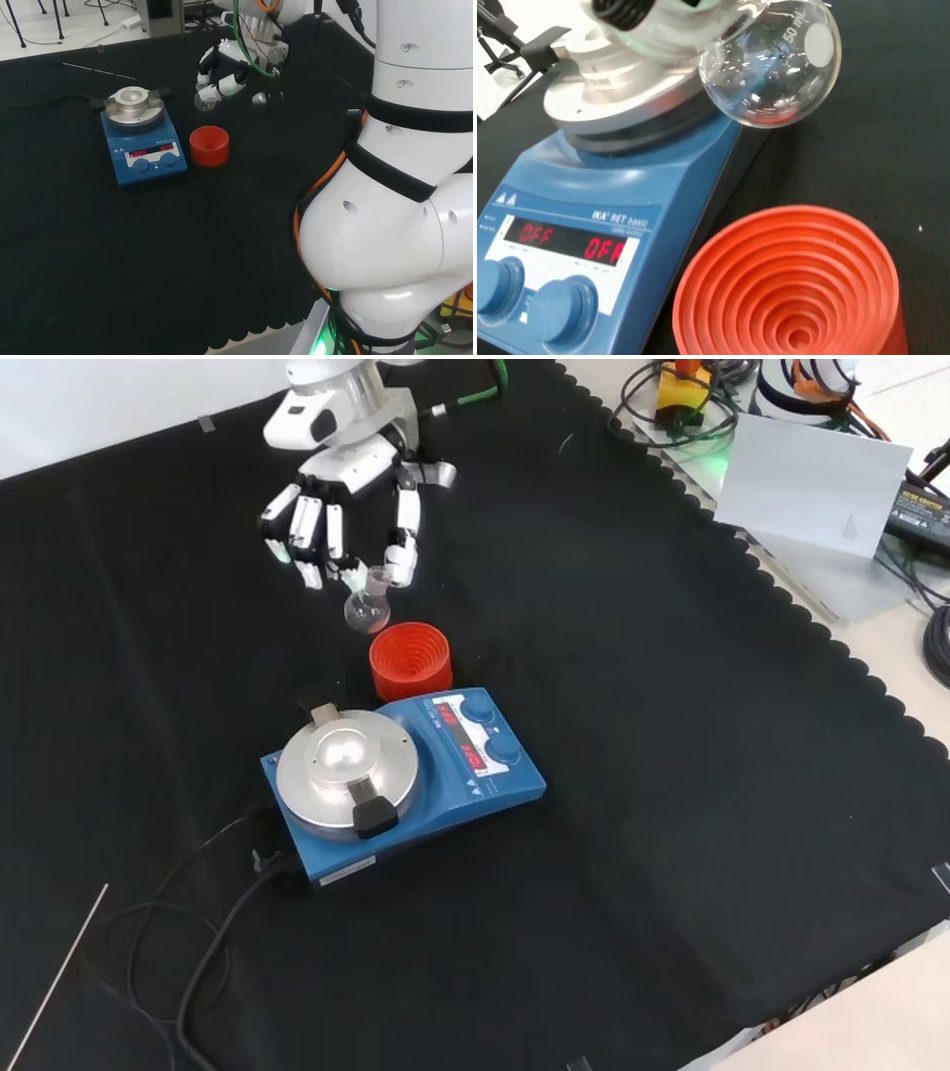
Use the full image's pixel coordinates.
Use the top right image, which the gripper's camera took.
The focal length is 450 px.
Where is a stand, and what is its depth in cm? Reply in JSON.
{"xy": [795, 288], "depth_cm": 21.9}
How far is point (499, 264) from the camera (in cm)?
26.7
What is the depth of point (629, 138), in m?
0.28
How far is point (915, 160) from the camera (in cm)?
29.0
